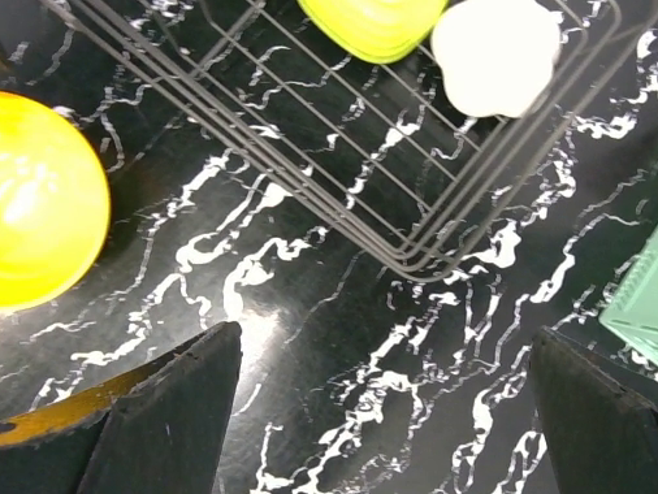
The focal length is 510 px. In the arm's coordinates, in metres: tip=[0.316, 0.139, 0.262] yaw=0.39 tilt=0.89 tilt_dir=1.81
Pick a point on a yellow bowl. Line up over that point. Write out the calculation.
Yellow bowl: at (35, 180)
Where the gripper would land: (327, 300)
Gap right in the picture: about -0.189 m
Gap up in the picture: about 0.083 m
Picture right, in the arm's axes = (cos(yaw), sin(yaw)) = (cos(0.39), sin(0.39)) = (0.925, 0.380)
Picture up, in the arm's axes = (-sin(yaw), cos(yaw)) = (-0.380, 0.925)
Move = gap right * picture right + gap up * picture up = -0.189 * (0.925, 0.380) + 0.083 * (-0.380, 0.925) = (-0.206, 0.005) m
Target = tip + move = (0.316, 0.139) + (-0.206, 0.005) = (0.110, 0.144) m
Length of the move = sqrt((-0.206)^2 + 0.005^2) = 0.206 m
Already lined up (within 0.02 m)? 0.206 >= 0.02, so no
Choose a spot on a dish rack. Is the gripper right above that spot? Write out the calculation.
Dish rack: at (368, 143)
Where the gripper would land: (327, 300)
Gap right in the picture: about 0.032 m
Gap up in the picture: about 0.123 m
Picture right, in the arm's axes = (cos(yaw), sin(yaw)) = (cos(0.39), sin(0.39)) = (0.925, 0.380)
Picture up, in the arm's axes = (-sin(yaw), cos(yaw)) = (-0.380, 0.925)
Move = gap right * picture right + gap up * picture up = 0.032 * (0.925, 0.380) + 0.123 * (-0.380, 0.925) = (-0.017, 0.126) m
Target = tip + move = (0.316, 0.139) + (-0.017, 0.126) = (0.299, 0.265) m
Length of the move = sqrt((-0.017)^2 + 0.126^2) = 0.127 m
Lined up (within 0.02 m)? 0.127 >= 0.02, so no
